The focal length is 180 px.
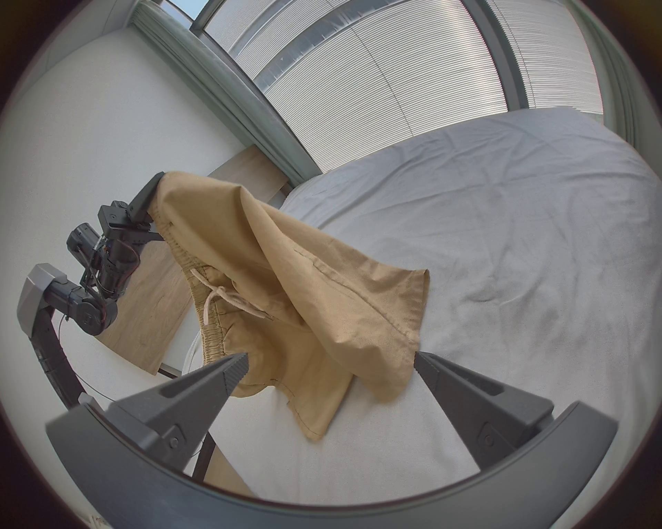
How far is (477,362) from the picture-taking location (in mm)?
172

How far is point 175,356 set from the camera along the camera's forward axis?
2.114 feet

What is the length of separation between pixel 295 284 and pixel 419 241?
29.0cm

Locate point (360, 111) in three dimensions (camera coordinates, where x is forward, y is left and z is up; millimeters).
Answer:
(873, -181, 938)

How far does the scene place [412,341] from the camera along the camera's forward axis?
233mm

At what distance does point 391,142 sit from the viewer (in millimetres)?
967

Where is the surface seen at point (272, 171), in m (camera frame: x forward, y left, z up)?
(1.208, 0.436, 0.699)

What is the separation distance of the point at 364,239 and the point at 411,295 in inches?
8.85

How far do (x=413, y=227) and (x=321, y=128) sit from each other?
1.077 m

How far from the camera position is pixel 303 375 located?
30.2 centimetres

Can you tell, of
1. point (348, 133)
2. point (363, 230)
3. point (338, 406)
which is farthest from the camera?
point (348, 133)

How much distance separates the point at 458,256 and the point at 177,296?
1.060 meters

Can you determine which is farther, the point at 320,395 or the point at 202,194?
the point at 320,395

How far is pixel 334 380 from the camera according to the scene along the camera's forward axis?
0.261 metres

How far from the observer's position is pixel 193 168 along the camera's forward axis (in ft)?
2.758

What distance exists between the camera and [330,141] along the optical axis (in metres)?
1.079

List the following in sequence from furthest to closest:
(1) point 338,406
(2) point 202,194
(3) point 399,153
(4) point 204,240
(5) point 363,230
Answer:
(3) point 399,153 → (5) point 363,230 → (1) point 338,406 → (4) point 204,240 → (2) point 202,194

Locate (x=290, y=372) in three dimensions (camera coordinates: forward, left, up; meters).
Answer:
(0.318, 0.080, -0.213)

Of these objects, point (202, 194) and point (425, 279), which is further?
point (425, 279)

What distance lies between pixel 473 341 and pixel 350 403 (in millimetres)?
203

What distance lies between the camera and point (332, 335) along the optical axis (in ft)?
0.604

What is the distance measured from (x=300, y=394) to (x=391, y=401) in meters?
0.166

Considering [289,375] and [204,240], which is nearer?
[204,240]
